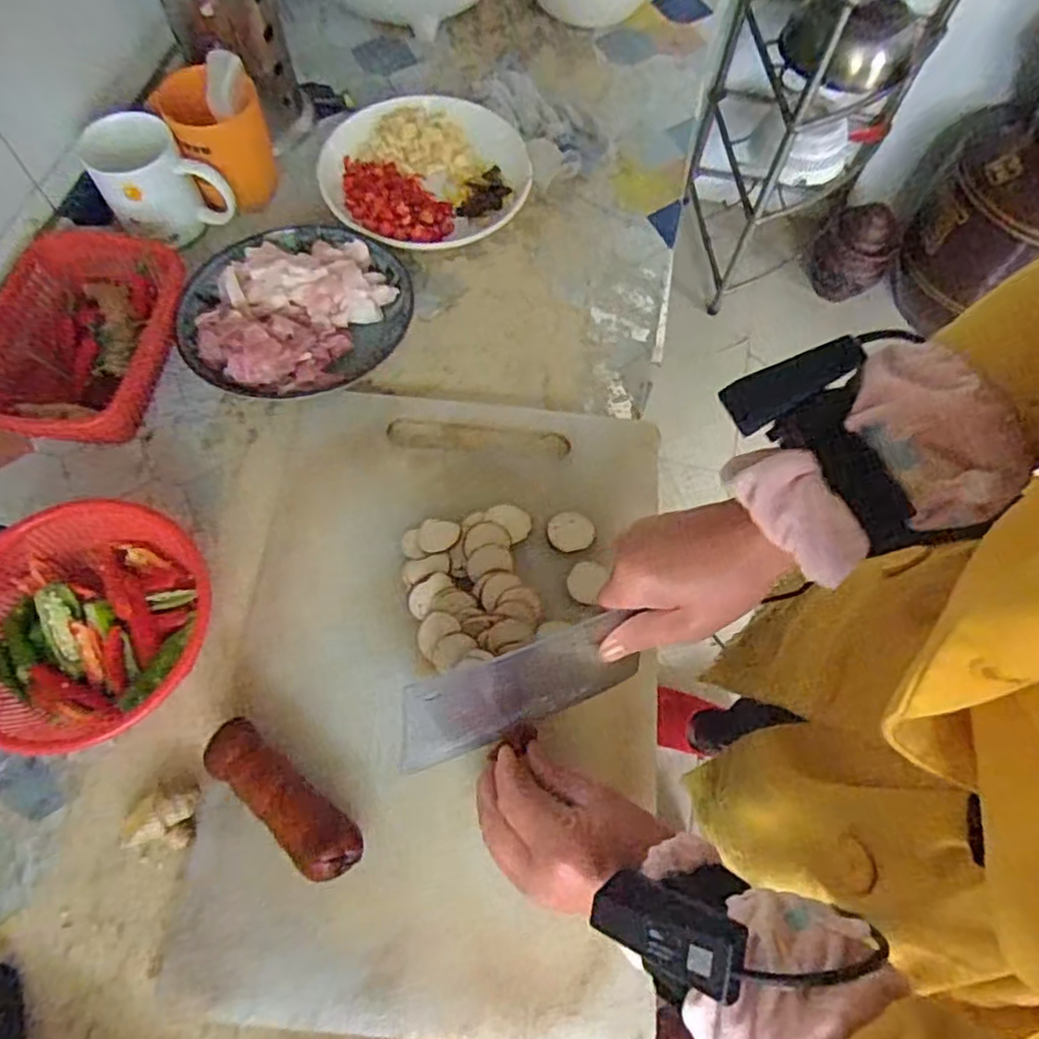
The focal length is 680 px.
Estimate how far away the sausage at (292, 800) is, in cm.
43.8
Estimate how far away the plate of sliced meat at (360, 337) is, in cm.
59.3
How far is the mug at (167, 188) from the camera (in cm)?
61.3
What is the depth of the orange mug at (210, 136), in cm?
63.6
